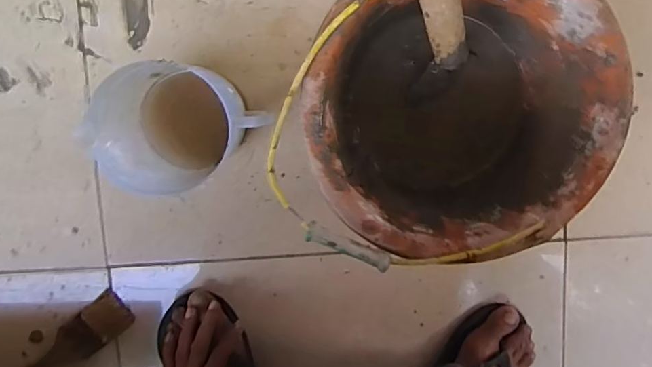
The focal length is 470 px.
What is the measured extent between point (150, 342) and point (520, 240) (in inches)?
18.94

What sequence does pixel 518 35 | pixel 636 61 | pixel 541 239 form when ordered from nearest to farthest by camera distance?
pixel 541 239 → pixel 518 35 → pixel 636 61

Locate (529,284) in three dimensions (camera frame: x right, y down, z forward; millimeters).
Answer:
(277, 137, 624)

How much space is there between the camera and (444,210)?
1.622 feet

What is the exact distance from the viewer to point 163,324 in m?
0.607

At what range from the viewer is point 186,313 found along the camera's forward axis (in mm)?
586

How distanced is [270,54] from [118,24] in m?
0.177

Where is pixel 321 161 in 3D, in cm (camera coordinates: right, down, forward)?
(-0.3, -2.0, 39.8)

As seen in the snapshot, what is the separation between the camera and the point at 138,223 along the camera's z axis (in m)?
0.598

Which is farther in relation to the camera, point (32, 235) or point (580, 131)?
point (32, 235)

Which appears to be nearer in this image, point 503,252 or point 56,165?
point 503,252

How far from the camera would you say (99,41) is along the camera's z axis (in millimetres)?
561

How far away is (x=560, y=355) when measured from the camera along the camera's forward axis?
0.641 meters

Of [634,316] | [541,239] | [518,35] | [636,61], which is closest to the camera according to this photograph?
[541,239]

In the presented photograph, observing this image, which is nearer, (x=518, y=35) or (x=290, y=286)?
(x=518, y=35)

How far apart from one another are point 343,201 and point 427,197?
0.144m

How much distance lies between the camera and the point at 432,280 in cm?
61.6

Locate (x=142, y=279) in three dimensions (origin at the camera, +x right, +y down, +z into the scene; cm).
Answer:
(-22.9, 11.9, 61.5)

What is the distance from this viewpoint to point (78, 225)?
0.601 metres

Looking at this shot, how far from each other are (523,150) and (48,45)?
0.556 metres

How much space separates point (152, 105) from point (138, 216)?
0.146 m

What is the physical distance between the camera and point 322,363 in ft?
2.142

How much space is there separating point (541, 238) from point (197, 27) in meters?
0.436
